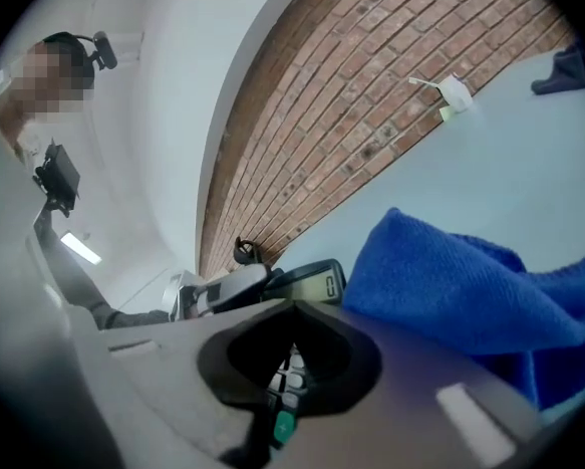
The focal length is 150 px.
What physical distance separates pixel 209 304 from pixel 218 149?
0.931 meters

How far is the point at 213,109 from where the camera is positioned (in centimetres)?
49.1

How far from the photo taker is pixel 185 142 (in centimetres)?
69.4

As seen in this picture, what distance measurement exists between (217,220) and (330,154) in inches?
44.36

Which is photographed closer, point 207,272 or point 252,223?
point 252,223

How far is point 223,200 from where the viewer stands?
1055mm

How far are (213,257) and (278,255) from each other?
4.240 ft

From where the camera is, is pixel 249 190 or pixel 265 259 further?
pixel 265 259

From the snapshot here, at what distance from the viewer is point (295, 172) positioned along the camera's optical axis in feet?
2.121

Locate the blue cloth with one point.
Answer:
(455,281)

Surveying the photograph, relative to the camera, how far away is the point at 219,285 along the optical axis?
0.554 ft

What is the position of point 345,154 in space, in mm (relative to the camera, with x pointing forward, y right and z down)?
(499, 197, -295)

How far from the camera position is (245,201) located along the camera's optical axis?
3.074ft

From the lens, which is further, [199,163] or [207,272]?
[207,272]

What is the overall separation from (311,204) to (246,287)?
0.595 m

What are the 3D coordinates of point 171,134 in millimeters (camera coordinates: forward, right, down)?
(718, -799, -641)

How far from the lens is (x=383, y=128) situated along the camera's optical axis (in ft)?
1.262

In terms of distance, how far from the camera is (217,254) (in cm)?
176.7
